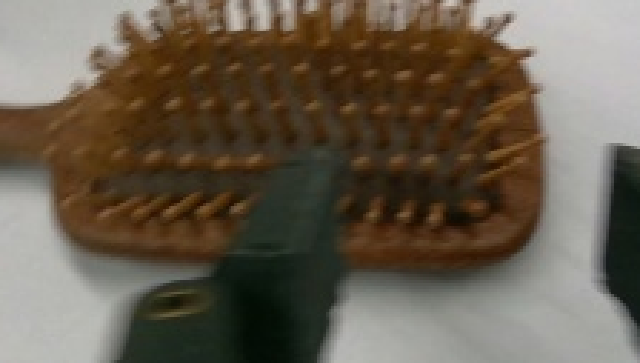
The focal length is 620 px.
is the camera less than 100 mm away from the brush located at x=301, y=124

No.

How far is pixel x=72, y=232 from where the picture was taken? Report lengths in mm.

166

When you look at this photo, can you tell me which of the two, pixel x=512, y=207 or pixel x=595, y=92, is positioned farther away from the camera that took it?

pixel x=595, y=92

